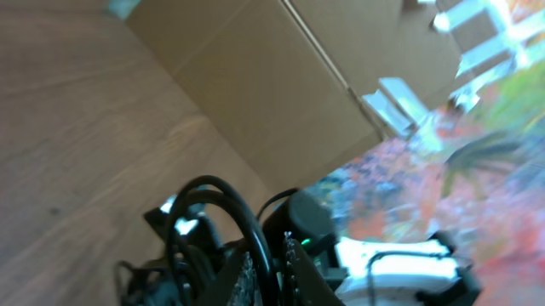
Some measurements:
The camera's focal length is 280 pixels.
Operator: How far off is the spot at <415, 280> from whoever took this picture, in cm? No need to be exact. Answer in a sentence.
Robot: The estimated depth of the spot at <415, 280> from the camera is 40 centimeters.
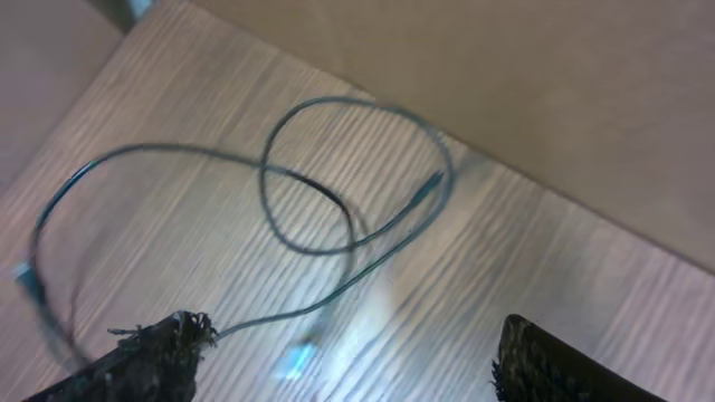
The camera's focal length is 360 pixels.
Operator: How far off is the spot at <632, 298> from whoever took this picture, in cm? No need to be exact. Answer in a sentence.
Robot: The estimated depth of the spot at <632, 298> from the camera is 28 centimeters.
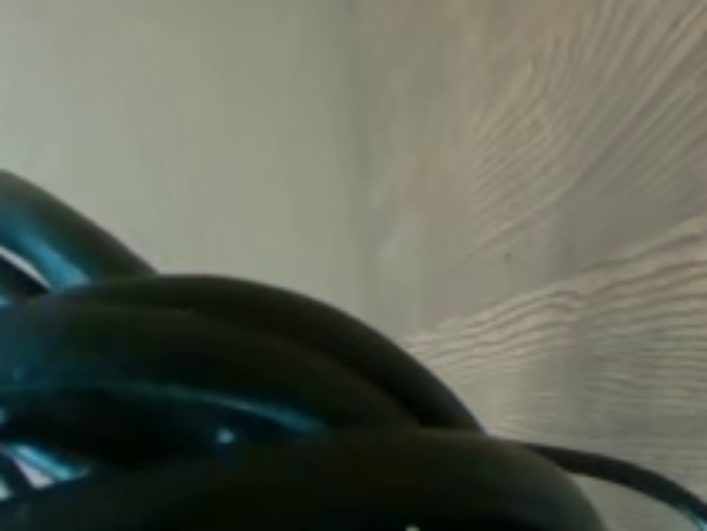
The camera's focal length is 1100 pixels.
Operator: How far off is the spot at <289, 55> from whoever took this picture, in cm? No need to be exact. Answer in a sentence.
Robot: The estimated depth of the spot at <289, 55> from the camera is 105 centimeters.
